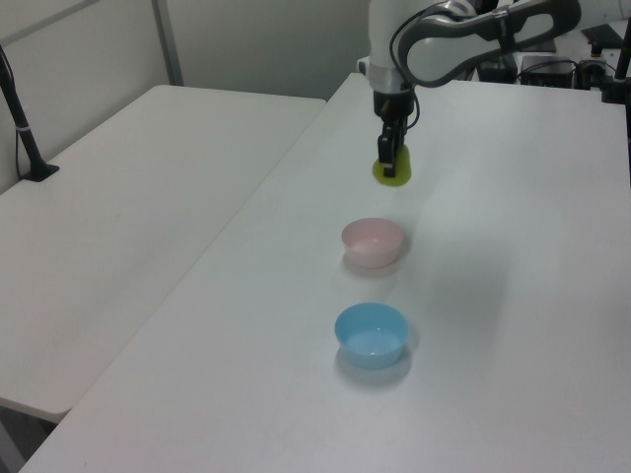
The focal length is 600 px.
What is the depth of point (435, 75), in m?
0.899
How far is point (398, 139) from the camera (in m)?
1.111
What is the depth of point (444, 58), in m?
0.879
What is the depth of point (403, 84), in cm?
102.9
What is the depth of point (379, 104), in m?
1.073
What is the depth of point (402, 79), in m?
1.022
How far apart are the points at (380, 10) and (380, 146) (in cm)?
23.6
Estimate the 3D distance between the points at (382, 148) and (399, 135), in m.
0.048
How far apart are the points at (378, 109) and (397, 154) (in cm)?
14.1
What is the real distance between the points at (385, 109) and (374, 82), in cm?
5.4
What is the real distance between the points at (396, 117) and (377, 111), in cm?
3.9
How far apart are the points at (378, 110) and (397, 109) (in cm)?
3.8
